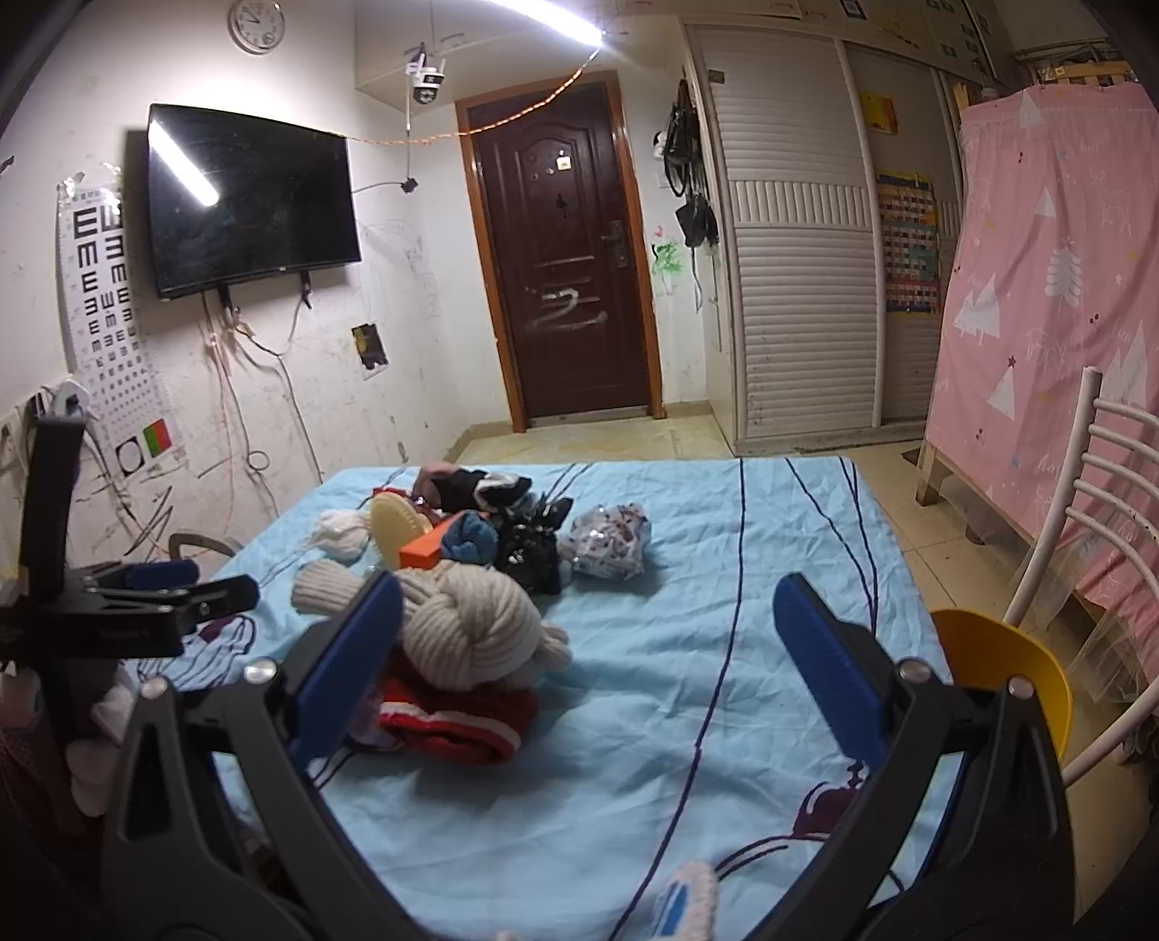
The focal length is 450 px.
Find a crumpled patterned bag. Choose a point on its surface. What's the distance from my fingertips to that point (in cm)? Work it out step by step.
Where the fingertips would meet: at (590, 579), depth ≈ 12.9 cm
Crumpled patterned bag: at (609, 540), depth ≈ 28.0 cm
Ahead = object depth - fingertip depth = 28.0 - 12.9 = 15.1 cm
Right of the fingertips ≈ 1.3 cm
Down from the fingertips ≈ 1.7 cm
Total distance = √(ahead² + right² + down²) = √(15.1² + 1.3² + 1.7²) = 15.3 cm
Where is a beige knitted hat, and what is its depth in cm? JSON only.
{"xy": [471, 623], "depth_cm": 16.9}
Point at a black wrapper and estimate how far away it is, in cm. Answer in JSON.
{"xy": [529, 551], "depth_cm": 27.5}
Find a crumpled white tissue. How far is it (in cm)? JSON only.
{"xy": [341, 533], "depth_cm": 33.4}
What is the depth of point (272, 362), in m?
1.100
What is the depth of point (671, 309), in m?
2.328
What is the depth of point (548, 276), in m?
2.353
